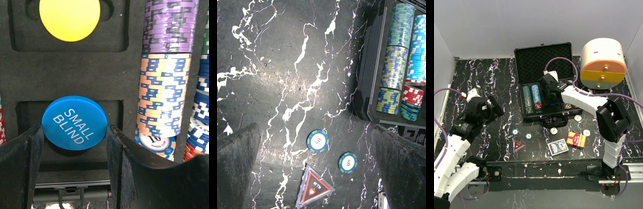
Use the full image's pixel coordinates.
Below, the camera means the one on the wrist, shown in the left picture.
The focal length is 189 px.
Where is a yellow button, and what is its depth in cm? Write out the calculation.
Position in the image: (70, 17)
Edges: (41, 21), (98, 21)
Size in the image = 98 - 41 = 57 px
Actual size ~ 4.7 cm
Distance from the camera = focal length * actual size / size in the image = 189 * 4.7 / 57 = 15.6 cm
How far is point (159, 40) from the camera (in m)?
0.14
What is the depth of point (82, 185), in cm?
18.1
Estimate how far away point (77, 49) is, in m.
0.16
